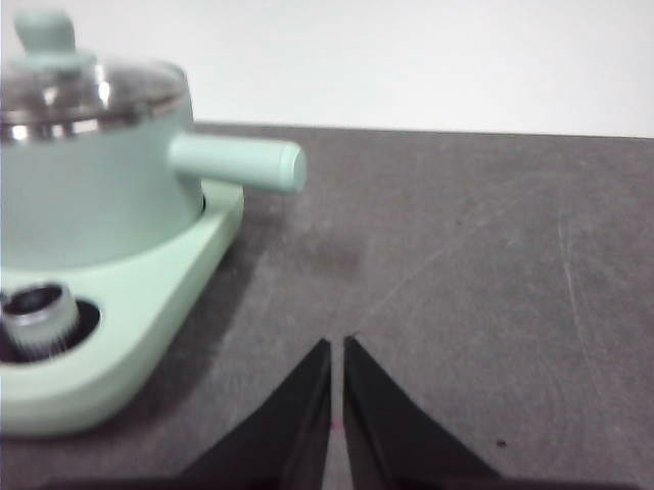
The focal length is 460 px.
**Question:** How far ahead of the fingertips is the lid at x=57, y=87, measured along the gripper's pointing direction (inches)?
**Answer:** around 7.0 inches

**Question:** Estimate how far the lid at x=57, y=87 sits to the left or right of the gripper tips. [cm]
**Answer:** 16.1 centimetres to the left

